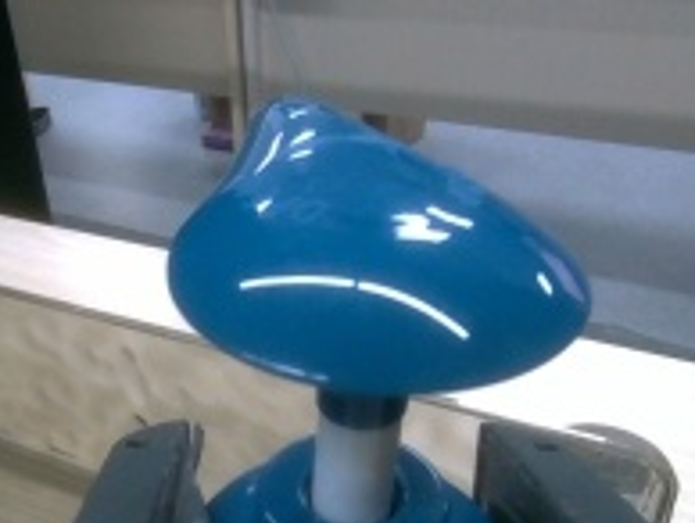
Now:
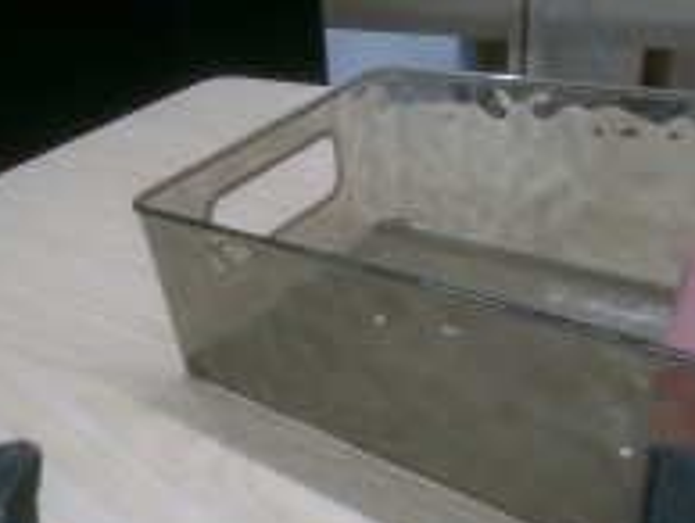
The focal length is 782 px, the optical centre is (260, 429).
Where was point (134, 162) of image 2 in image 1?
out of view
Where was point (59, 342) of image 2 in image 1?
out of view
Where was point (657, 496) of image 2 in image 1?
on the gripper
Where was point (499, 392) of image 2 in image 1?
out of view
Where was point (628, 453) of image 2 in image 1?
out of view
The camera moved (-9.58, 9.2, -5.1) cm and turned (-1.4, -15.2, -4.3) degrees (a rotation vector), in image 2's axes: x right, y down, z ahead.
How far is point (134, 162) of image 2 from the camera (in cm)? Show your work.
In image 1: out of view, so can't triangulate
Estimated depth ≈ 53.3 cm
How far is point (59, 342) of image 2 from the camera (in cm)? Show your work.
In image 1: out of view, so can't triangulate
Estimated depth ≈ 36.9 cm
